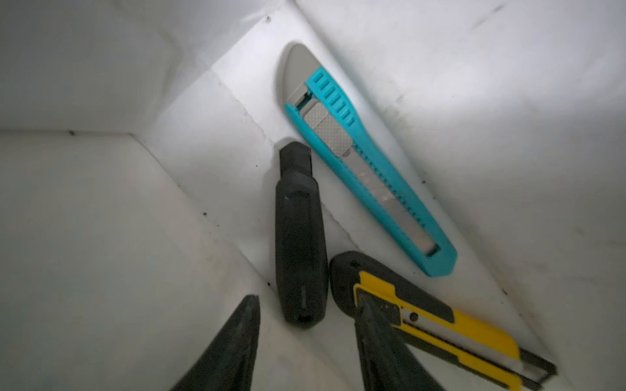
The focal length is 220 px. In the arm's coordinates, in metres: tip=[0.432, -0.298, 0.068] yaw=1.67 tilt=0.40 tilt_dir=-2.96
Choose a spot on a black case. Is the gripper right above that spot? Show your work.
Black case: at (301, 242)
Spot straight below the gripper: (311, 277)
Offset right in the image ≈ -0.006 m
Offset up in the image ≈ 0.019 m
Image right, in the arm's axes = (cos(yaw), sin(yaw)) = (cos(1.67), sin(1.67)) = (-0.099, 0.995)
Image up, in the arm's axes = (-sin(yaw), cos(yaw)) = (-0.995, -0.099)
Move = offset right × image right + offset up × image up = -0.006 × (-0.099, 0.995) + 0.019 × (-0.995, -0.099) = (-0.018, -0.008) m
Target = tip + move = (0.432, -0.298) + (-0.018, -0.008) = (0.414, -0.306) m
Length of the move = √((-0.018)² + (-0.008)²) = 0.01970 m
Lined up (within 0.02 m)? 0.01970 < 0.02, so yes
